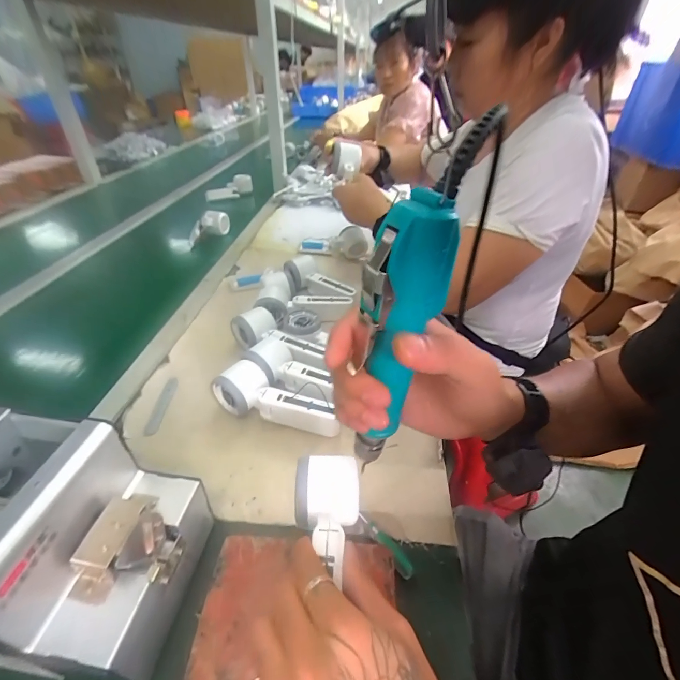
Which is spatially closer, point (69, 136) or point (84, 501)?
point (84, 501)

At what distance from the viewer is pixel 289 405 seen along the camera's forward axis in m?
0.412

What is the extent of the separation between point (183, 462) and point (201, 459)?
1.9 centimetres

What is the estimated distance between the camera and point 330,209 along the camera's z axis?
1.056 metres

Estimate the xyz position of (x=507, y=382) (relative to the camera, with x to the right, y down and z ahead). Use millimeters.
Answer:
(138, 35, 290)

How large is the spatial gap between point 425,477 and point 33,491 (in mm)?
339

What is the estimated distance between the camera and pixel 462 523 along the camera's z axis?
0.507 m

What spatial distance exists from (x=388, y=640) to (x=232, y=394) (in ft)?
0.973

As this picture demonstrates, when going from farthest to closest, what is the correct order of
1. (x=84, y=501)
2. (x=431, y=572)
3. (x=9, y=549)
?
(x=431, y=572) → (x=84, y=501) → (x=9, y=549)

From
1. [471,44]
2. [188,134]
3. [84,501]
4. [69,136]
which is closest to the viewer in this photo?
[84,501]

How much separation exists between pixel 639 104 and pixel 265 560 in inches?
92.28

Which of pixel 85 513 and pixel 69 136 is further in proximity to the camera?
pixel 69 136

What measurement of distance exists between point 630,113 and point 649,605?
220.5 centimetres

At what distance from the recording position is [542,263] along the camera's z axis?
58.0 centimetres

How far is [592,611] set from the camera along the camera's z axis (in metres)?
0.301

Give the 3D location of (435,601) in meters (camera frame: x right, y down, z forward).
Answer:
(0.083, 0.227, 0.306)

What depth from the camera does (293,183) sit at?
3.688ft

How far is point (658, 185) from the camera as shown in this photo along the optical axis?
164.5 centimetres

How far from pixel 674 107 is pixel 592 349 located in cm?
116.2

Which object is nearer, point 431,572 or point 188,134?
point 431,572

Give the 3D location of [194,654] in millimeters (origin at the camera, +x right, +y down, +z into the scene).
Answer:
(-101, 218, 244)

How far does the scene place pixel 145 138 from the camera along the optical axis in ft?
5.170

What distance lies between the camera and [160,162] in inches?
64.57
